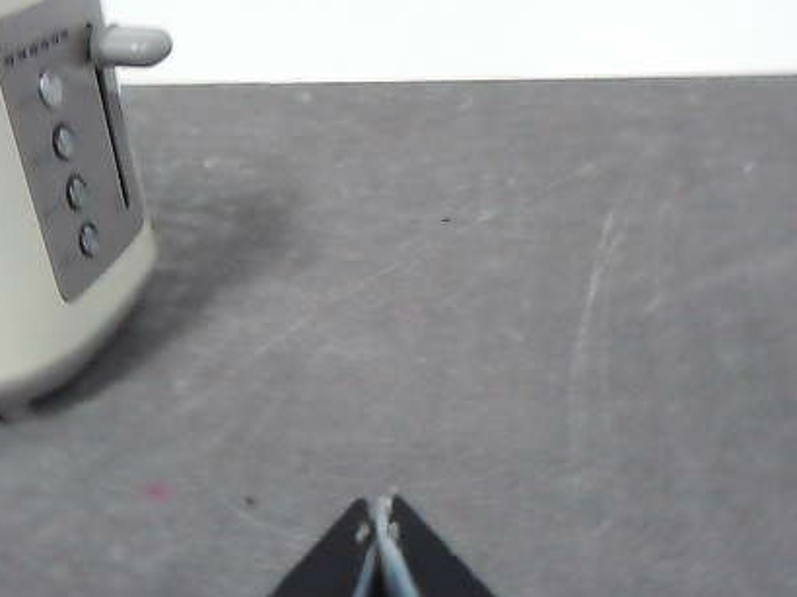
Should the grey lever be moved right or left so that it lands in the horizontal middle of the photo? Right.
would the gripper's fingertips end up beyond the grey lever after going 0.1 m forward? No.
